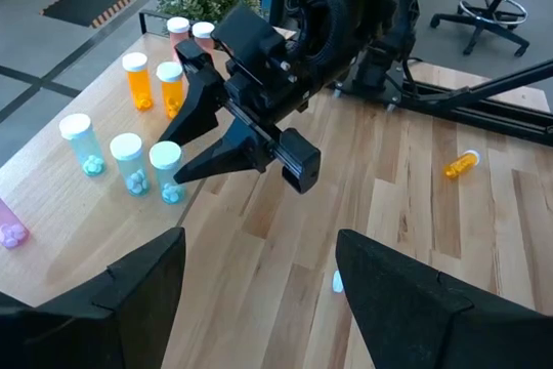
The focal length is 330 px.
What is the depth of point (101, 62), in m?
2.086
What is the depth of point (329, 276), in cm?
43.6
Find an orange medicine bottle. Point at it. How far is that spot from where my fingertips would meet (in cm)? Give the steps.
Where the fingertips would meet: pixel (268, 245), depth: about 11.0 cm
Orange medicine bottle: pixel (468, 159), depth: about 54.2 cm
Forward = object depth - fingertip depth = 54.2 - 11.0 = 43.2 cm
Right of the fingertips: about 37.1 cm
Down from the fingertips: about -6.5 cm
Straight-line distance = sqrt(forward^2 + right^2 + down^2) = sqrt(43.2^2 + 37.1^2 + (-6.5)^2) = 57.3 cm
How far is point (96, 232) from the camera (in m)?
0.296
